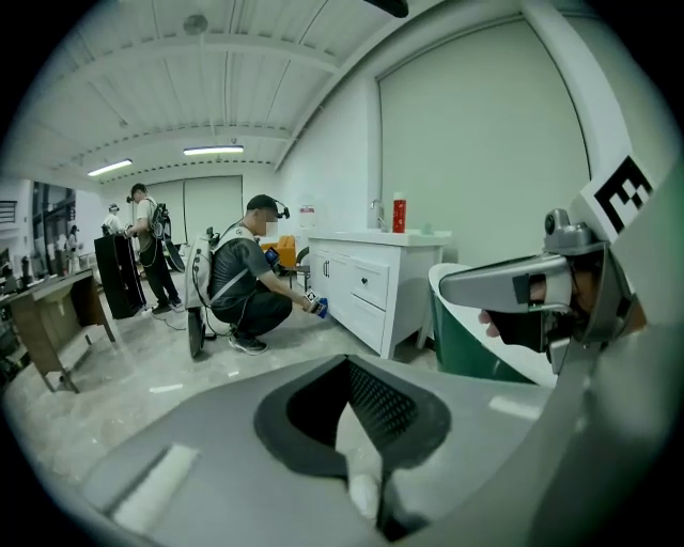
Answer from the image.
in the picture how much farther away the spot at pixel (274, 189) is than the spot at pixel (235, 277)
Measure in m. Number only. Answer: 3.08
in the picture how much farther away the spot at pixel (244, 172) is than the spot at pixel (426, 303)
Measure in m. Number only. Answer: 2.45
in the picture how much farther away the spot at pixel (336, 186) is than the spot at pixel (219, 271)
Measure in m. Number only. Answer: 0.94
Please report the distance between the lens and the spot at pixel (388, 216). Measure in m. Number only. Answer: 1.37
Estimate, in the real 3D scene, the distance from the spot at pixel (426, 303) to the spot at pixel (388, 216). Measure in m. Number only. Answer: 0.83
